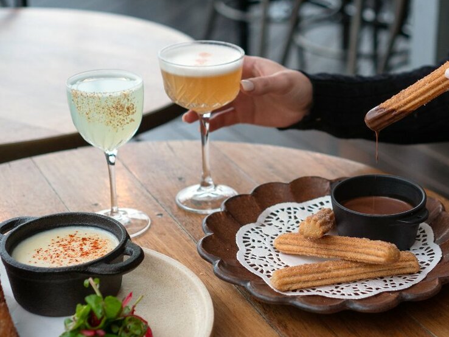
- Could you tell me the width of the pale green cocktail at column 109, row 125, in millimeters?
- Best guess: 62 millimeters.
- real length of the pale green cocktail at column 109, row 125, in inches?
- It's about 6.5 inches long.
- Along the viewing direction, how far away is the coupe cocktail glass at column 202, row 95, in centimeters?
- Looks like 105.7 centimeters.
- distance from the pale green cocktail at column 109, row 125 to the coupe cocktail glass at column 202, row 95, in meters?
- Estimated: 0.118 meters.
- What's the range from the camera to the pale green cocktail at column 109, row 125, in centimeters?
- The depth is 98.4 centimeters.
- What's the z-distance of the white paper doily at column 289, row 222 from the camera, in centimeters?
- 98.9 centimeters from the camera.
